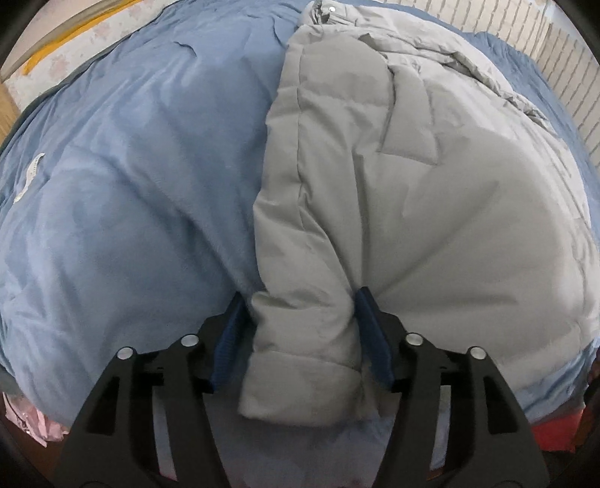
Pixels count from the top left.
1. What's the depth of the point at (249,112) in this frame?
17.0 centimetres
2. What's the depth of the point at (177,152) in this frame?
14.6 centimetres
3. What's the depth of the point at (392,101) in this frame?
13.8 centimetres
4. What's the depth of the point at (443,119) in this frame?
12.8 centimetres
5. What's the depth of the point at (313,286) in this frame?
9.5 centimetres
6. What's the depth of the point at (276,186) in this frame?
11.2 centimetres
